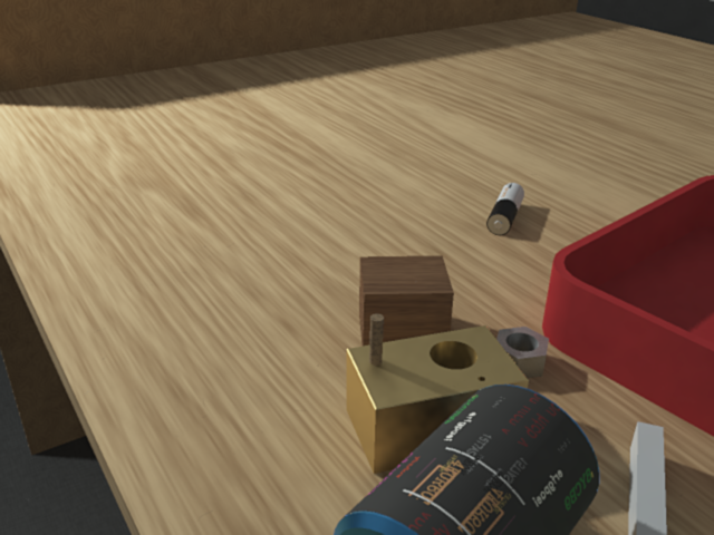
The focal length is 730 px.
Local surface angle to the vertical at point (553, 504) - 32°
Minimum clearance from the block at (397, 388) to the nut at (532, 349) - 21 millimeters
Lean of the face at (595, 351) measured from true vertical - 0°
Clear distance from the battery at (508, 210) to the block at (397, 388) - 204 millimeters
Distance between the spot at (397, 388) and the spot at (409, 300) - 91 millimeters
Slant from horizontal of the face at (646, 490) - 0°
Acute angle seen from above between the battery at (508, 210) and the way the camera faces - 20°
